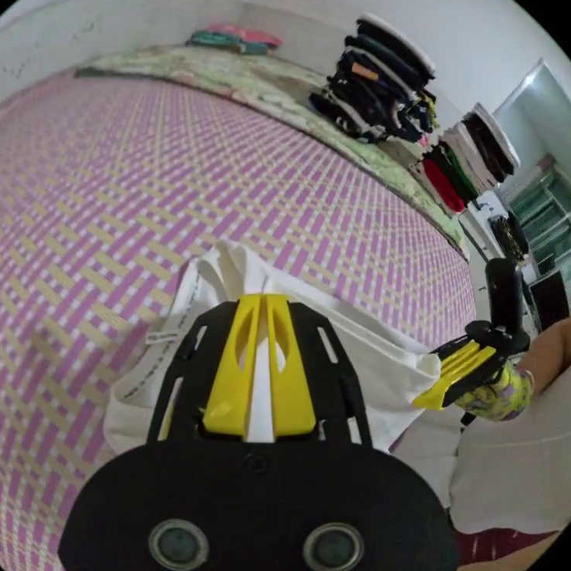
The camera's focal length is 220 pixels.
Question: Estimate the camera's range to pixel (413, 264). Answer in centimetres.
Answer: 50.4 cm

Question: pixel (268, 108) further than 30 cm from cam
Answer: yes

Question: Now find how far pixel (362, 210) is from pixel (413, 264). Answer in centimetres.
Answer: 18.7 cm

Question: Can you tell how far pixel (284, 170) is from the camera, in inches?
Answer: 18.2 in

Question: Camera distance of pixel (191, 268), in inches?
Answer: 10.0 in

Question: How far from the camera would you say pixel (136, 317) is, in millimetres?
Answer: 206 mm

